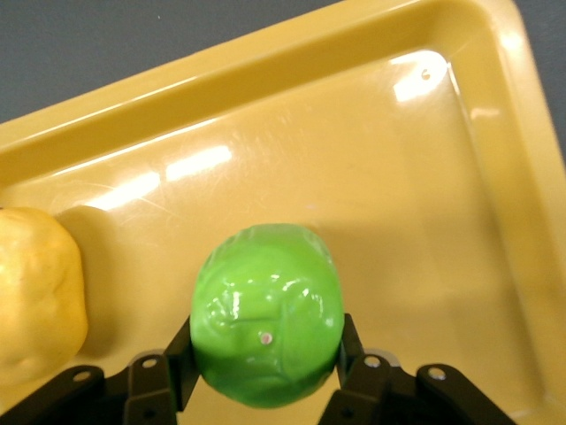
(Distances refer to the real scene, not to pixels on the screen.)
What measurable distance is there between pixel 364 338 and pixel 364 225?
63 millimetres

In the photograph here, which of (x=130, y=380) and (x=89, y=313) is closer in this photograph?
(x=130, y=380)

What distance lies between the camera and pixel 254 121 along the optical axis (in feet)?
0.631

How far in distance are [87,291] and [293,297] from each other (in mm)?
147

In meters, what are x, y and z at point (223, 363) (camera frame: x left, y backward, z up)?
(0.022, -0.122, -0.054)

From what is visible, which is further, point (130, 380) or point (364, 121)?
point (364, 121)

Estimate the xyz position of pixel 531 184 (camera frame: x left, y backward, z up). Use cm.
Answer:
(-12.2, -16.8, 1.4)

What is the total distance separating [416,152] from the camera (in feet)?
0.608

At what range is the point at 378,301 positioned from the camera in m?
0.189

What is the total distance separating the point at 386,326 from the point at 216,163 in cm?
13.2

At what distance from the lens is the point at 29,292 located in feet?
0.543

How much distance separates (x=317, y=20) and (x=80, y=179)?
162 mm

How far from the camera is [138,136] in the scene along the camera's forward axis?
7.80 inches

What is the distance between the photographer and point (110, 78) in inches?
7.74

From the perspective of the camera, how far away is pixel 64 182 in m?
0.205

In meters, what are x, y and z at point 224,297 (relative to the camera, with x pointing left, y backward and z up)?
(0.022, -0.124, -0.030)

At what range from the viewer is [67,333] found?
0.180m

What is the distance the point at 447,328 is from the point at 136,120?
20.4 centimetres

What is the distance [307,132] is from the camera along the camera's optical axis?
0.192m

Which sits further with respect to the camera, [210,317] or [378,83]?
[378,83]

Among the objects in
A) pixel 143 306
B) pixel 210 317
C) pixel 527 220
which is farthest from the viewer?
pixel 143 306

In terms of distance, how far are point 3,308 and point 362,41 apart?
220 mm

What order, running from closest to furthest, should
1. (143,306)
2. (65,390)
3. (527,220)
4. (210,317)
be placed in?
(65,390), (210,317), (527,220), (143,306)
